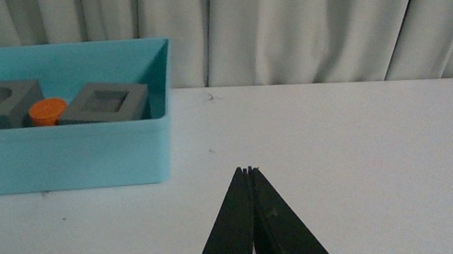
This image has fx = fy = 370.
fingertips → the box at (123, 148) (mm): 332
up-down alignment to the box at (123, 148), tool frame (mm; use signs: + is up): -192
